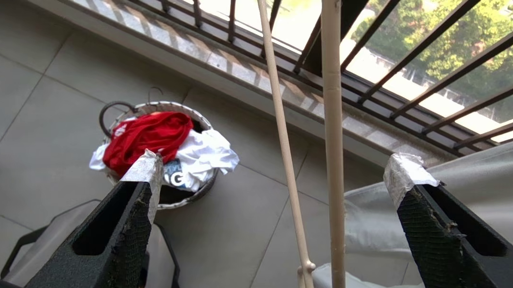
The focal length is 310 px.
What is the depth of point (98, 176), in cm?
131.8
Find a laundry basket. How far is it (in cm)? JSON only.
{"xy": [176, 198], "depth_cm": 101.4}
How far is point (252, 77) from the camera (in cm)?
115.1
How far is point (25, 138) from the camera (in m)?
1.32
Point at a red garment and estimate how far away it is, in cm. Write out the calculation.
Location: (154, 132)
Edge pixels: (103, 154), (191, 128)
Span in pixels = √((191 − 103)² + (154 − 128)²) = 92 px
Physical span ≈ 27.4 cm
Depth = focal length × physical span ÷ span in pixels = 310 × 27.4 ÷ 92 = 92.3 cm
